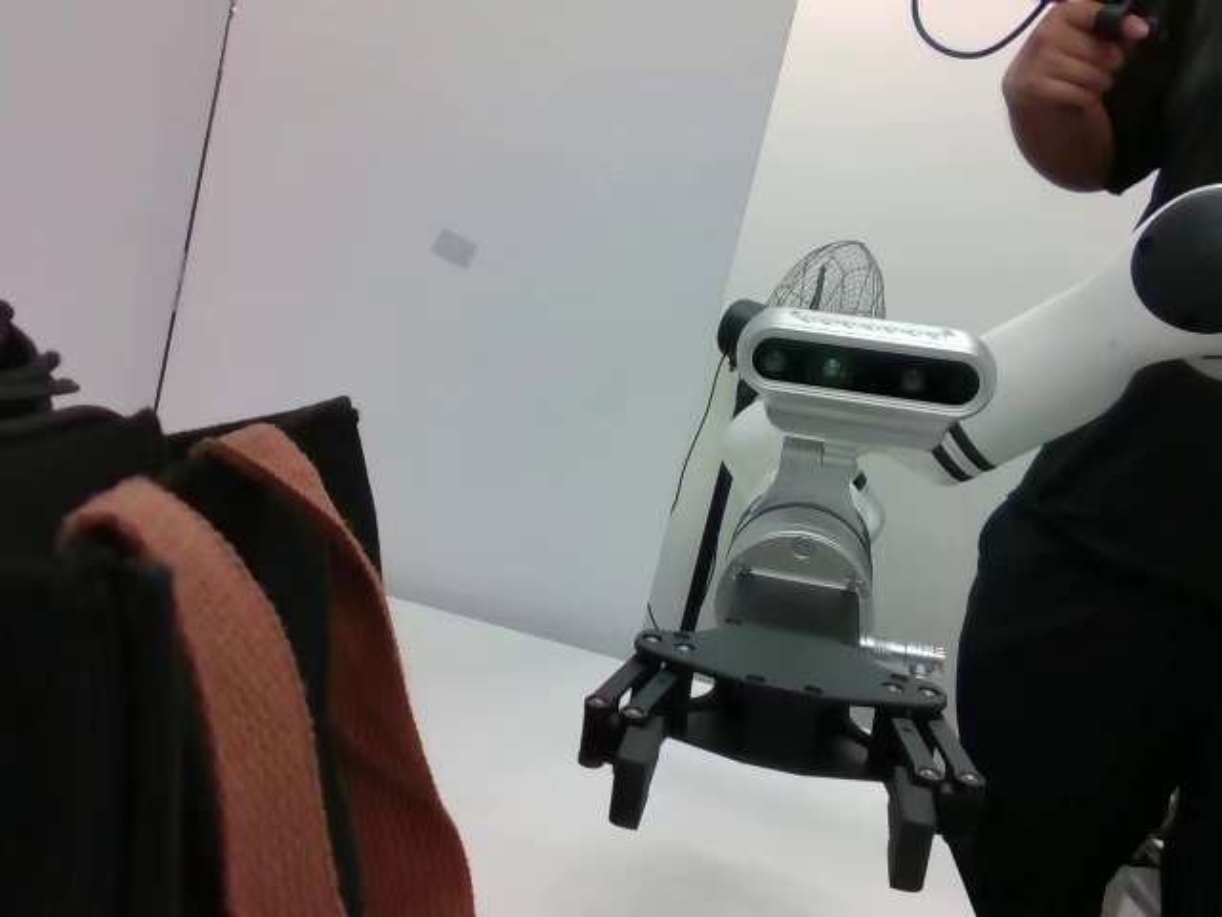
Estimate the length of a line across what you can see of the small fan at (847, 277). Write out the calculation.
Real size ≈ 16.6 cm
Edge pixels: (789, 271), (882, 281)
Size in the image = √((882 - 789)² + (281 - 271)²) = 94 px
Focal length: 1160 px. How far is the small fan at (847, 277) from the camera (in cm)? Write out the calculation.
Depth = focal length · real size / size in the image = 1160 · 16.6 / 94 = 204.9 cm
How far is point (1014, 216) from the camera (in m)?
2.076
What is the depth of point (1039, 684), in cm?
98.4
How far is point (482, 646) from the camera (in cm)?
77.9
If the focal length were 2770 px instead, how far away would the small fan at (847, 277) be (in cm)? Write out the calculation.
Depth = focal length · real size / size in the image = 2770 · 16.6 / 94 = 489.2 cm
